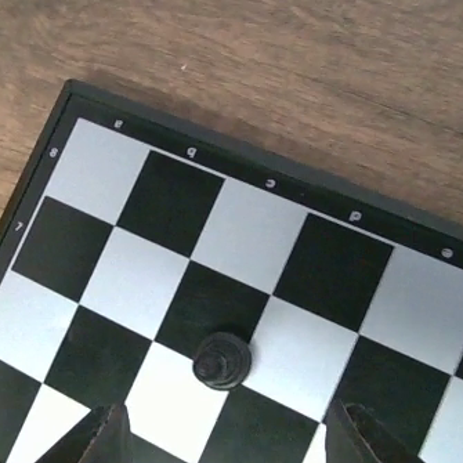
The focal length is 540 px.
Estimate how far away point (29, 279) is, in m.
0.203
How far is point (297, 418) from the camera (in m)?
0.177
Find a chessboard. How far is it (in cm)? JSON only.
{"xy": [152, 235], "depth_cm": 19.6}
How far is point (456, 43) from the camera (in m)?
0.203
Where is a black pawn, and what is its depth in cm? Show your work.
Position in the image: (223, 361)
Edge pixels: (222, 332), (222, 389)
Size in pixels = 389 - 332 = 57 px
True size ≈ 1.9 cm
Depth = focal length * true size / size in pixels = 540 * 1.9 / 57 = 18.0 cm
